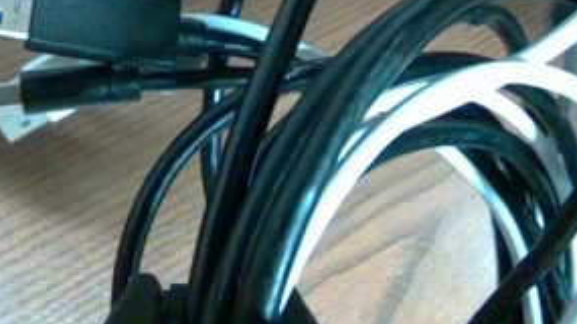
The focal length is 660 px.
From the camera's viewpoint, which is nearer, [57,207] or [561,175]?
[561,175]

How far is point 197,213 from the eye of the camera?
261 millimetres

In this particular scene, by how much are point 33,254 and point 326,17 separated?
0.171 metres

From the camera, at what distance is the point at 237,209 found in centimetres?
8.2

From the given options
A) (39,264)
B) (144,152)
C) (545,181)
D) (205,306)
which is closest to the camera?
(205,306)

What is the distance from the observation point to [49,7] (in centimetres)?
11.0

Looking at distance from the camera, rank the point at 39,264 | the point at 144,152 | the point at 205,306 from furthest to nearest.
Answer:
the point at 144,152
the point at 39,264
the point at 205,306

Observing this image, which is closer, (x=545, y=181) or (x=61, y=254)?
(x=545, y=181)

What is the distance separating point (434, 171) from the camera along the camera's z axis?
0.342 meters

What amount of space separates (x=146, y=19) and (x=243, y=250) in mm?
56

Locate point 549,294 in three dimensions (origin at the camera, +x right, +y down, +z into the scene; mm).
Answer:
(49, 25, 135)

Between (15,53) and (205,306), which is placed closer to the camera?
(205,306)

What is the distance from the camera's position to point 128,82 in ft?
0.412

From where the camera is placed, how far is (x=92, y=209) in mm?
236

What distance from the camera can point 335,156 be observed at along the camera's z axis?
3.19 inches

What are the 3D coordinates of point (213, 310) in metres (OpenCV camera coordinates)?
(-0.009, 0.017, 0.078)

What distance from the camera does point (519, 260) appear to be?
13.5 centimetres

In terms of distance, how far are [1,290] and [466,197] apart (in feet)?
0.762

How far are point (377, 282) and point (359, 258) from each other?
0.57 inches

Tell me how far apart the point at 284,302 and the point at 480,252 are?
0.950 feet

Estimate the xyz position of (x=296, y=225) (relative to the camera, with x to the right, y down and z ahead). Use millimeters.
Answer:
(1, 7, 77)

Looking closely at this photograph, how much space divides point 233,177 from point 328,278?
220 millimetres

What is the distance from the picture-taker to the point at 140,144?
0.817ft
